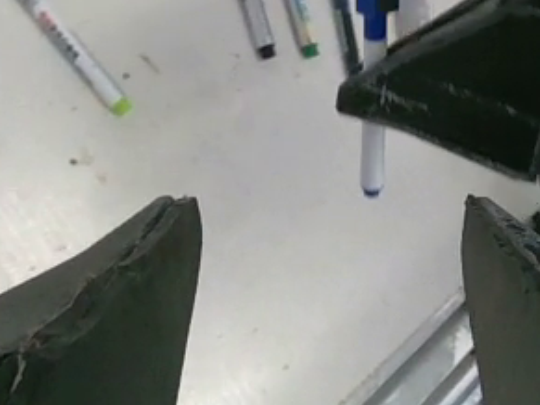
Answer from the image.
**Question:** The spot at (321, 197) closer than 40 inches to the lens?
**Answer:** Yes

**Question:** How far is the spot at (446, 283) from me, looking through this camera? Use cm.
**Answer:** 50.3

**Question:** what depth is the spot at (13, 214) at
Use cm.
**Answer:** 37.6

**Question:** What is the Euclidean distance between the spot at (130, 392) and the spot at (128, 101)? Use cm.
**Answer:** 31.6

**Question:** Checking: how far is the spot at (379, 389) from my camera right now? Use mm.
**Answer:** 467

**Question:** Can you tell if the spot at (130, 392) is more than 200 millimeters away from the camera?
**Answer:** No

